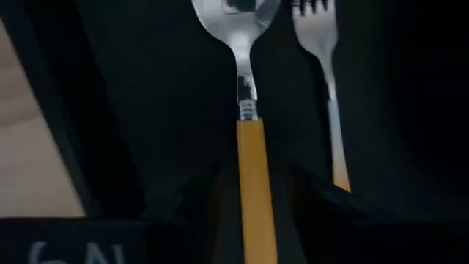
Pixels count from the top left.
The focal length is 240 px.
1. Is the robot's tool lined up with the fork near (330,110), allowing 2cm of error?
No.
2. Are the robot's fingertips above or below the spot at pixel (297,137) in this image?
Below.
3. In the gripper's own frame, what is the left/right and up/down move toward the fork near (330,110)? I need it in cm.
right 4.0, up 2.4
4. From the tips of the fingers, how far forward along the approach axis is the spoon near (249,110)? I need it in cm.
1.1
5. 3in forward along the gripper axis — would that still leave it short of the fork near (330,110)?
No.
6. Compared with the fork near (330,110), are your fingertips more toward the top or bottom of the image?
Bottom.
